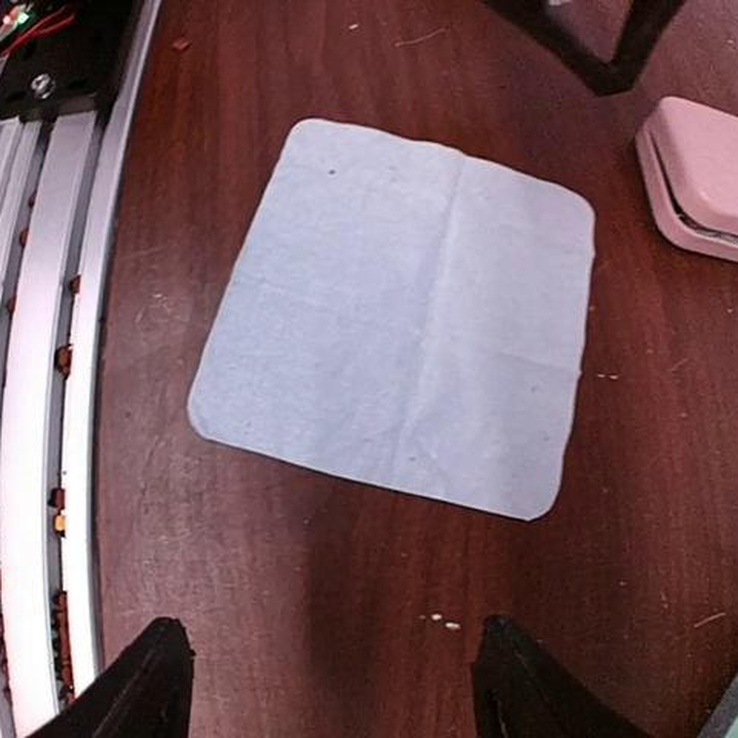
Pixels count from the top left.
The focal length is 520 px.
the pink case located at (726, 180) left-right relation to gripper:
Right
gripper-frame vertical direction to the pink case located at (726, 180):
Up
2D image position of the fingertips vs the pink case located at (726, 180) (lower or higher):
Lower
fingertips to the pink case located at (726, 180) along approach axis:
120mm
